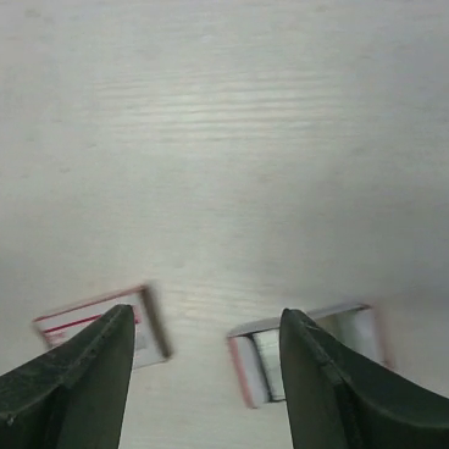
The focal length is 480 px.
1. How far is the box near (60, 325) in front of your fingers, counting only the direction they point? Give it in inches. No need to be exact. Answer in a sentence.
Along where the gripper points, the separation between its tips and the box near (60, 325) is 2 inches.
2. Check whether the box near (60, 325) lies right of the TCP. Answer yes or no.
No.
